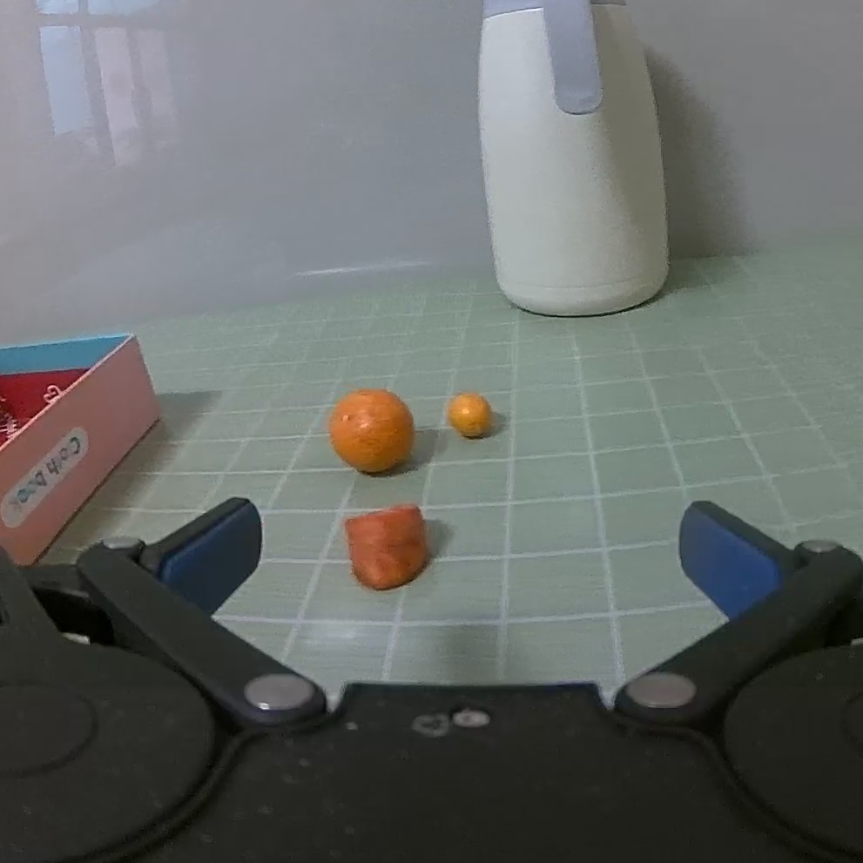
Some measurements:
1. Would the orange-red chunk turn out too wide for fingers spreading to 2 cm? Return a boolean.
true
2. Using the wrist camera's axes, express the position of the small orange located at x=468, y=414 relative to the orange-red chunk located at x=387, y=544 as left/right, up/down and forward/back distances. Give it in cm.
right 2.8 cm; up 4.0 cm; forward 8.6 cm
